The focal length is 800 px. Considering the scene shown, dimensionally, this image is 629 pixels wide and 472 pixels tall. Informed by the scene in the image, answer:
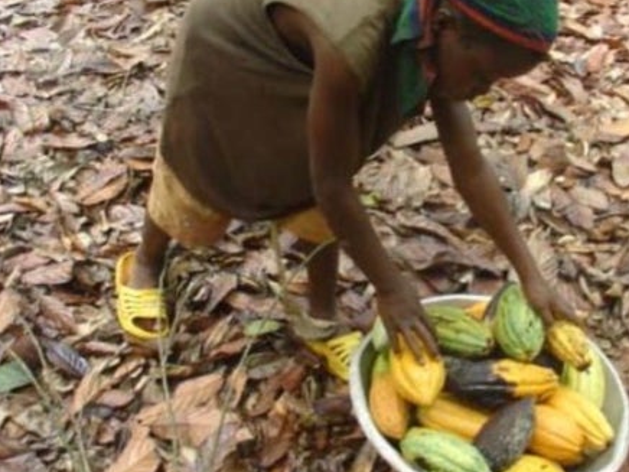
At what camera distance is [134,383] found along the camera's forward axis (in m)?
2.40

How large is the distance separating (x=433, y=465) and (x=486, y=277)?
3.22 ft

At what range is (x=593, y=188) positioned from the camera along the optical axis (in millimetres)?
2979

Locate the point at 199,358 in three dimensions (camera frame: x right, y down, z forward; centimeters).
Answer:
(-34, 37, 246)

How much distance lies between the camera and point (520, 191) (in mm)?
2957

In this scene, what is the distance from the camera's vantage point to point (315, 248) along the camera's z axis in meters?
2.42

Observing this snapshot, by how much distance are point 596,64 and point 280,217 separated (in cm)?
222

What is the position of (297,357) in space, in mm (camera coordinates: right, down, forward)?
(-48, 362, 2427)

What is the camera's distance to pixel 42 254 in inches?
109

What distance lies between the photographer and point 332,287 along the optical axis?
245cm

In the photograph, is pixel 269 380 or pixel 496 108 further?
pixel 496 108

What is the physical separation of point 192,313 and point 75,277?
1.38ft

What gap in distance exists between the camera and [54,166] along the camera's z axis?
124 inches

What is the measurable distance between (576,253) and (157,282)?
1395 millimetres

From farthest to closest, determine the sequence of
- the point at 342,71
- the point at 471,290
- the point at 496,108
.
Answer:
1. the point at 496,108
2. the point at 471,290
3. the point at 342,71

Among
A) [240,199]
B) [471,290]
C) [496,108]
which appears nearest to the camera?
[240,199]

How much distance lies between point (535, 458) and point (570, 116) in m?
1.90

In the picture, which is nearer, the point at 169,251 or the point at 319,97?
the point at 319,97

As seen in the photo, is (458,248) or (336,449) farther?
(458,248)

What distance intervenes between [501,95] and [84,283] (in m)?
1.92

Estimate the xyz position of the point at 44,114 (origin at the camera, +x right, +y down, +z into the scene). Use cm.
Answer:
(-111, -50, 338)

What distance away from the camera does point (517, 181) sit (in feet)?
9.85

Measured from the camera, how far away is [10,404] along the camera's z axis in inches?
90.9
